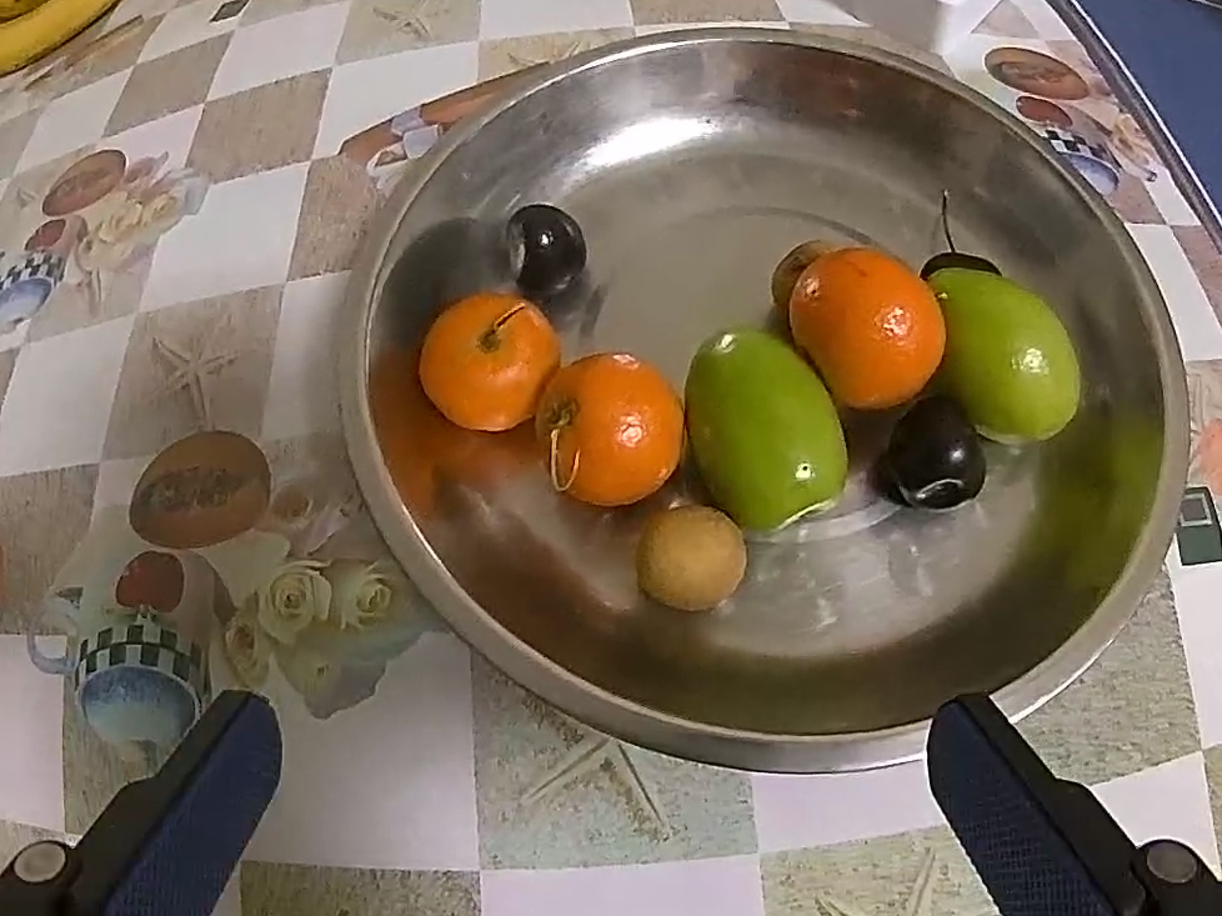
Question: Give me the width of the small brown fruit at <689, 554>, please. (in centimeters) Leave out the unit.
Answer: 2.5

Question: Which is closest to the camera between the small brown fruit at <689, 554> and the metal bowl?
Answer: small brown fruit

Question: I want to know how far the bigger orange at <862, 310> is from the camera. (in centimeters) Leave out the unit.
Answer: 16.8

